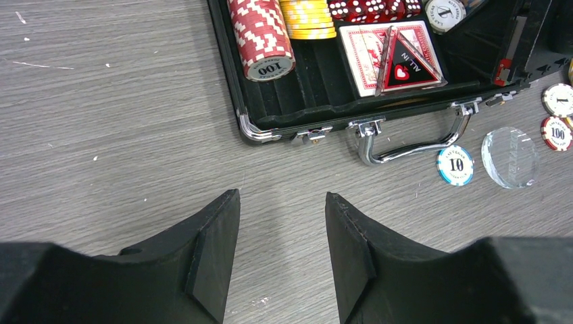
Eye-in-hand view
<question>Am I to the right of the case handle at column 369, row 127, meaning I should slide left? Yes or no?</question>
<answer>no</answer>
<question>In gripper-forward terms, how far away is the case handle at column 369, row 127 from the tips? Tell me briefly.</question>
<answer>Roughly 0.086 m.</answer>
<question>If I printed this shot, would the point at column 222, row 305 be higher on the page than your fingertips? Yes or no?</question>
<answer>No.</answer>
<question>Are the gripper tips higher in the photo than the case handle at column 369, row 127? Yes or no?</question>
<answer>No.</answer>
